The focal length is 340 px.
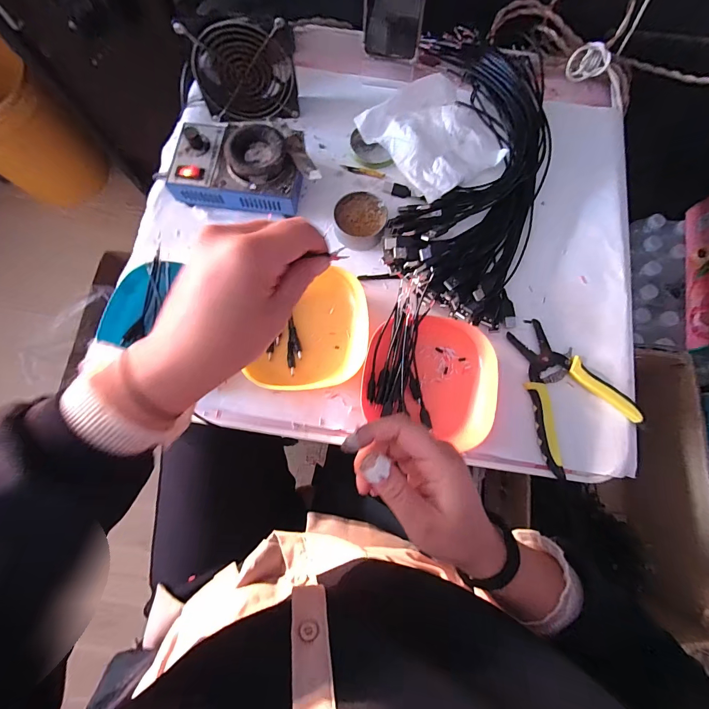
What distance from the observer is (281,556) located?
0.328m

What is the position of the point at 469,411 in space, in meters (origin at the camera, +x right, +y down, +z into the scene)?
(0.125, 0.061, 0.373)

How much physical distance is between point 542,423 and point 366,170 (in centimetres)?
37.5

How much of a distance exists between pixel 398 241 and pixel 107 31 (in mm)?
611

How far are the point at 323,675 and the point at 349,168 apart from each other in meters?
0.502

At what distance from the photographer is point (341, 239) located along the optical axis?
426 mm

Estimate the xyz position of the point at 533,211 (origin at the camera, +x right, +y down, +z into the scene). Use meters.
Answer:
(0.224, -0.179, 0.432)

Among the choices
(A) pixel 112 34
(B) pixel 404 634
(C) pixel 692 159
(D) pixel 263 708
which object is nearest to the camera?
(D) pixel 263 708

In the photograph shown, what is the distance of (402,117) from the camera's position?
44.6 centimetres

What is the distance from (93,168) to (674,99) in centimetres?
143.1

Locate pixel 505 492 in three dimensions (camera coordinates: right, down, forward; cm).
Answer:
(25.0, 22.9, 57.2)

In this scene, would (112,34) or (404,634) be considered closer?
(404,634)

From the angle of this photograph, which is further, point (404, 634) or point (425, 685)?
point (404, 634)

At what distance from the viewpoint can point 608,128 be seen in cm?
47.3

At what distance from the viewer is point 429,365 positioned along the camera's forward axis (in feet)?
1.280

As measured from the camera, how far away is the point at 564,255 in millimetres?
426

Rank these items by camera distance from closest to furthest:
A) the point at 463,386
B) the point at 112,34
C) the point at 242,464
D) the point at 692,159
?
the point at 463,386, the point at 242,464, the point at 112,34, the point at 692,159

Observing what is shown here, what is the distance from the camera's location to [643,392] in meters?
0.641

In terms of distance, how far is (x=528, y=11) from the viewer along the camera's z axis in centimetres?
46.0

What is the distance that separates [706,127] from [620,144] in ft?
1.121

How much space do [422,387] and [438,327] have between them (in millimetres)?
72

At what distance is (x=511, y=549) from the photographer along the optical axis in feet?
0.854

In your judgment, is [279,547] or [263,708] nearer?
[263,708]
